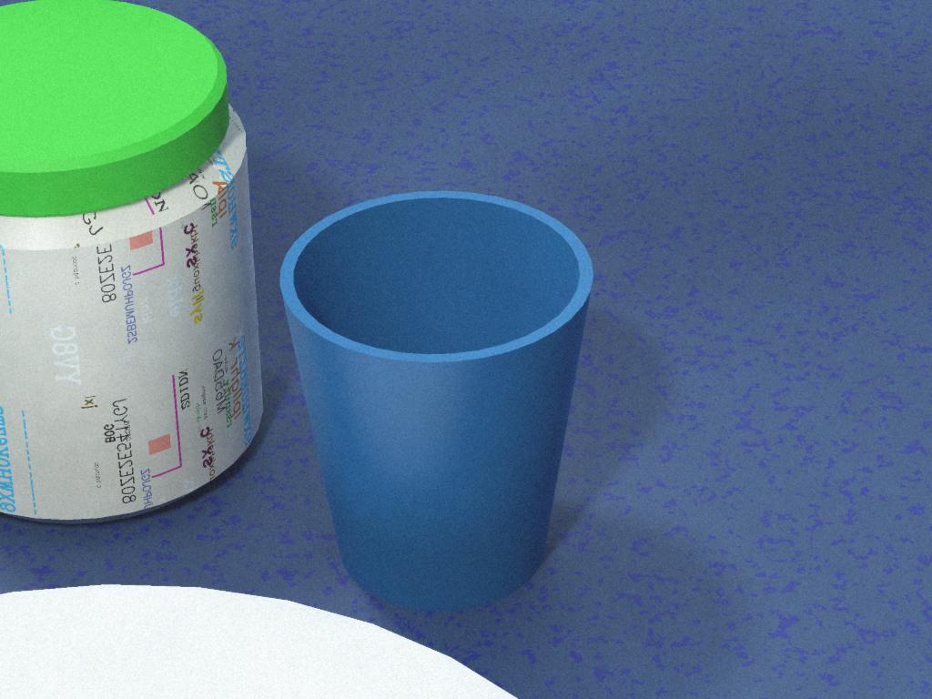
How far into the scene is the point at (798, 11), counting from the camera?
0.898 meters

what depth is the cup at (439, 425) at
0.619 meters

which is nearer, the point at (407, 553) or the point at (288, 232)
the point at (407, 553)

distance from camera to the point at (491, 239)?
0.663 meters

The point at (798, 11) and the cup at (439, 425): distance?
0.324 meters

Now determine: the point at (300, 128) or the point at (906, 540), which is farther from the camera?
the point at (300, 128)

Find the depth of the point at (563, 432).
0.650 meters

